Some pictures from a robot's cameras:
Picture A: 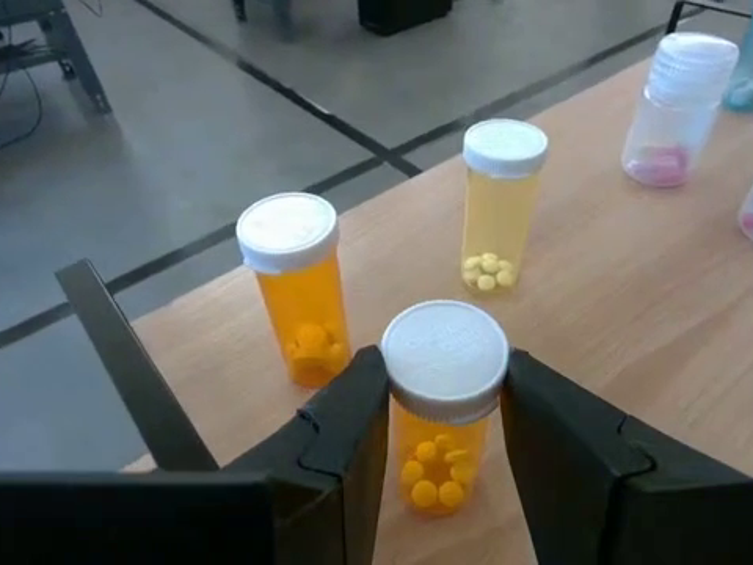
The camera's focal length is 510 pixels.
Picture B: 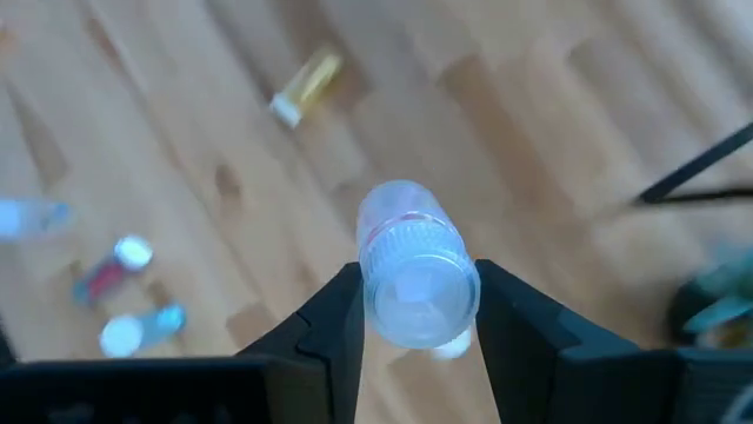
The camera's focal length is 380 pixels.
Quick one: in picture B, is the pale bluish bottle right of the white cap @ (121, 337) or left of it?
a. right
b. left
a.
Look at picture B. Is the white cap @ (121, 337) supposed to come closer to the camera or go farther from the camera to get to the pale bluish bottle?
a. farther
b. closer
b.
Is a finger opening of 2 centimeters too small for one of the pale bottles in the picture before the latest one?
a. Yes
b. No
a.
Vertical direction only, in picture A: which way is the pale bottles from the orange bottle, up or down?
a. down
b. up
b.
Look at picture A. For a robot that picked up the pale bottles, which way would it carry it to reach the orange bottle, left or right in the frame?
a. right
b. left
b.
